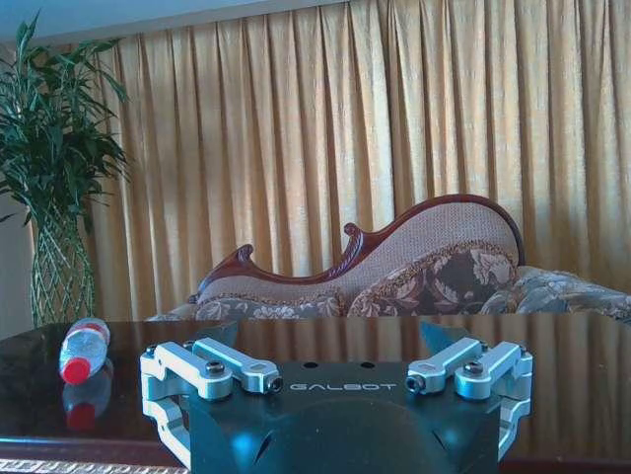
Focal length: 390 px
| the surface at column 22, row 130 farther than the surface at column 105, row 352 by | 1.3 m |
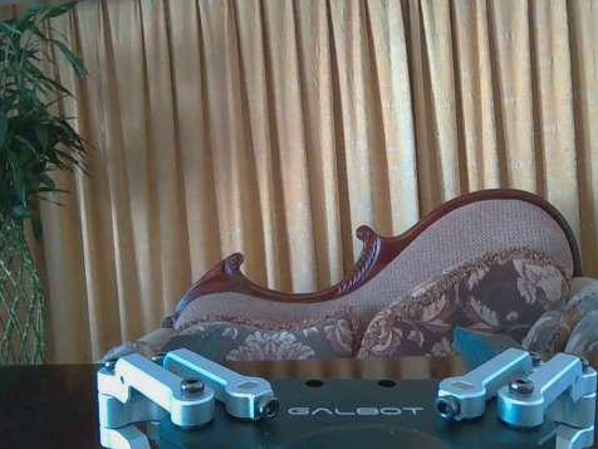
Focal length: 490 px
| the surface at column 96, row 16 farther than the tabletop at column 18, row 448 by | 2.1 m |
